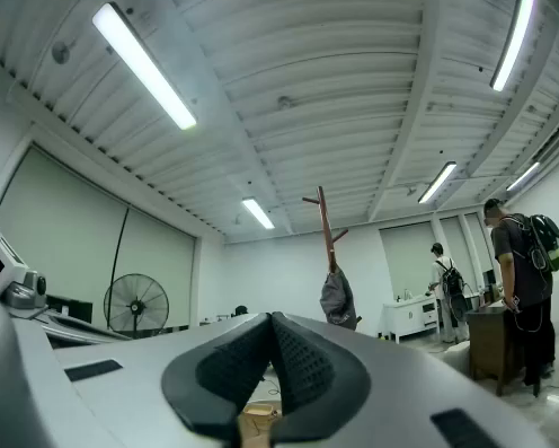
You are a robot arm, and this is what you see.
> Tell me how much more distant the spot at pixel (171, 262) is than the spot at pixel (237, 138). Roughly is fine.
Approximately 1.8 m.
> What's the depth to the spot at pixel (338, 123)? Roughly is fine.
The depth is 2.3 m.
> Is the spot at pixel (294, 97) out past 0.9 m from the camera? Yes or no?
Yes.
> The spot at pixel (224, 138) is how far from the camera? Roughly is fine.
Around 2.4 m.
